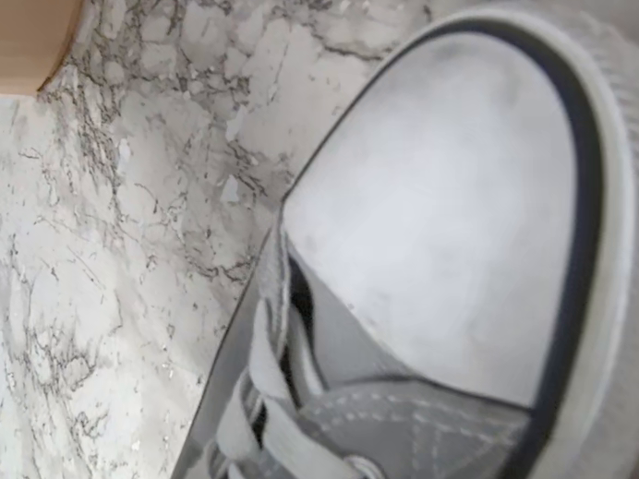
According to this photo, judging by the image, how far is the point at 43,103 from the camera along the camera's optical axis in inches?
14.41

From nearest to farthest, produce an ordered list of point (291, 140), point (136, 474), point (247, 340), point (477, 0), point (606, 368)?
1. point (606, 368)
2. point (247, 340)
3. point (477, 0)
4. point (291, 140)
5. point (136, 474)

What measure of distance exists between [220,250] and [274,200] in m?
0.029

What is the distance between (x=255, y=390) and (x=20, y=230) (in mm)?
292

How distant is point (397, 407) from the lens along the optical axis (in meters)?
0.105

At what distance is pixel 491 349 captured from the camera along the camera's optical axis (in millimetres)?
101

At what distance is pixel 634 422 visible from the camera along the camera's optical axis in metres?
0.104

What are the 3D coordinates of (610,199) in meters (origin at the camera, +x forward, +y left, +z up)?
(0.099, -0.040, 0.005)

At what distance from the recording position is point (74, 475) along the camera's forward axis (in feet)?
0.857

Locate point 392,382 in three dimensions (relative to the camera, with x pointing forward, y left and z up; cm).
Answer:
(10.6, -1.1, -2.2)

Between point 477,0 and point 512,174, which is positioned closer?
point 512,174

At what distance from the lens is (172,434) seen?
217mm

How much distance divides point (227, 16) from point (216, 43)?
0.010m

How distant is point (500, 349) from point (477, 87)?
39 mm

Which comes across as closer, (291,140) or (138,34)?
(291,140)

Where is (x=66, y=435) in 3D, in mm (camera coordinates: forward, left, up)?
(273, 120, -86)

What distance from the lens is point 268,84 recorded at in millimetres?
215

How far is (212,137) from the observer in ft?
0.762

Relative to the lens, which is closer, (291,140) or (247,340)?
(247,340)

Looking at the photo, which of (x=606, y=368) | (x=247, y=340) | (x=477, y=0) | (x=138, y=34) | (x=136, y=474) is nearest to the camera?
(x=606, y=368)

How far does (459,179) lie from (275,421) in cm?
5.3

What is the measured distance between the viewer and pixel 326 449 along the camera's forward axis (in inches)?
4.38

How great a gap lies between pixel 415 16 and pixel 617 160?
9.3 centimetres
